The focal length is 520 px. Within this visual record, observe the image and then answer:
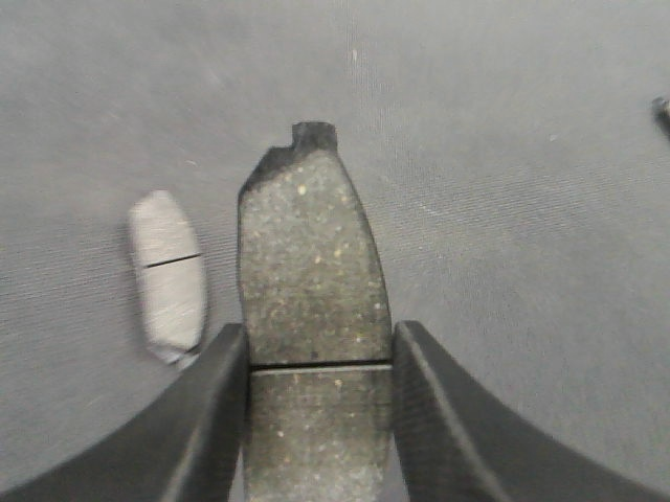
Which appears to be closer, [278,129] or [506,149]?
[278,129]

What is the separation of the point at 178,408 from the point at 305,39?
0.385 meters

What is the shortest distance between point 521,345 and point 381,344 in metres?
0.259

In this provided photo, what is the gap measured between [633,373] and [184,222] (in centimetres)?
31.7

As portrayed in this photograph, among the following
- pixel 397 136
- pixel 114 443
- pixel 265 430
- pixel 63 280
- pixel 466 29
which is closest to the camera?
pixel 114 443

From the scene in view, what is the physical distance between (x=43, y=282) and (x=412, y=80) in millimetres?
309

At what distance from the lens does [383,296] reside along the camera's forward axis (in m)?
0.123

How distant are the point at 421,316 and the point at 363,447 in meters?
0.227

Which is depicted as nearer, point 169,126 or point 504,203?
point 169,126

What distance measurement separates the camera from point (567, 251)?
0.385m

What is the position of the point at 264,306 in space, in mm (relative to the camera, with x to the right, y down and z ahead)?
(-13, 19, 122)

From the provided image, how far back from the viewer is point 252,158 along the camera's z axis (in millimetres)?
363

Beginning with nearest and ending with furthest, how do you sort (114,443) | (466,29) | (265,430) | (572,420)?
(114,443), (265,430), (572,420), (466,29)

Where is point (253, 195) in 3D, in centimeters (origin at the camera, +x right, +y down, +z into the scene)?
(-1.7, -0.8, 12.9)

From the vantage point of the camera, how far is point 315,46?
0.421 meters

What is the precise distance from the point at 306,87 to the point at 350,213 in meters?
0.294

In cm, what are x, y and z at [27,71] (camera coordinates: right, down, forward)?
(-20.0, -10.7, 35.6)

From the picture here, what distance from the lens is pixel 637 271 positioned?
390 mm

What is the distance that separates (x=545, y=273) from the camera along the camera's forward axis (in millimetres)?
373

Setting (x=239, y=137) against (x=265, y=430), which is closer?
(x=265, y=430)

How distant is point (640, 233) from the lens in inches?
15.95

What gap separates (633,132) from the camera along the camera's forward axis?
0.453m

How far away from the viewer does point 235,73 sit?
0.391m
